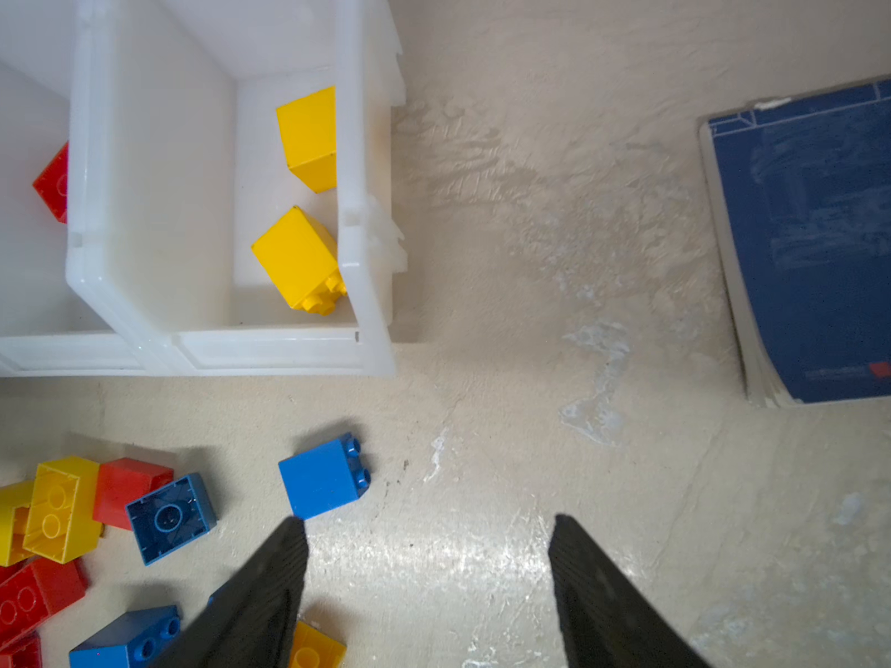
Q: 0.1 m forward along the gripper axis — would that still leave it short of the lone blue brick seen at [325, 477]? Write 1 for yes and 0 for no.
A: 0
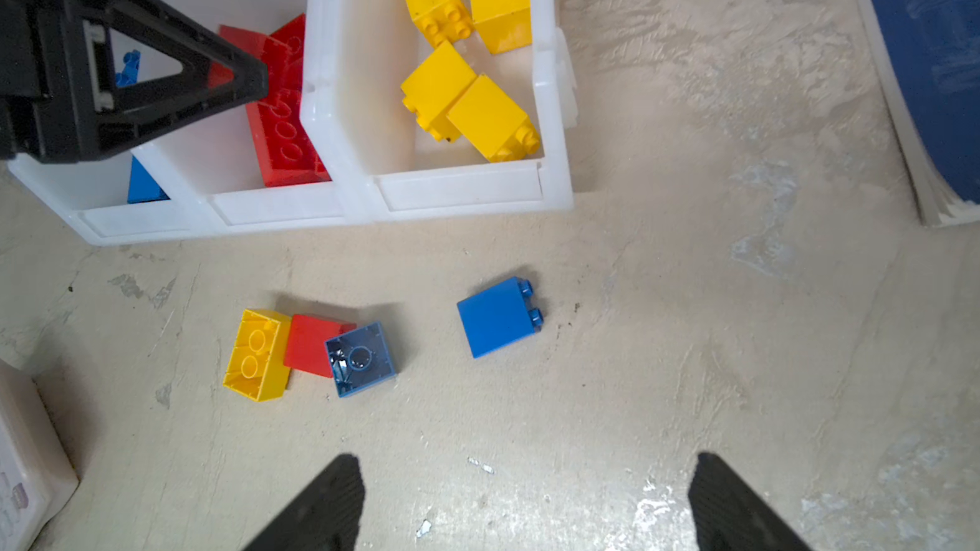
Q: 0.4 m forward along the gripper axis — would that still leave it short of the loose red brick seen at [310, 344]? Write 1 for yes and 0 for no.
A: 0
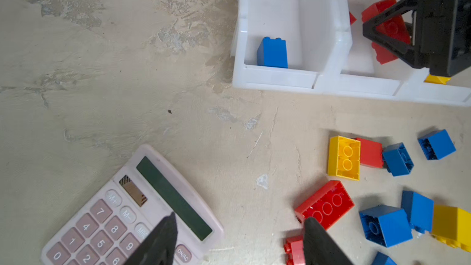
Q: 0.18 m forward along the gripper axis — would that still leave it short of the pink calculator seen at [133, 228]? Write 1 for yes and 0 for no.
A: 0
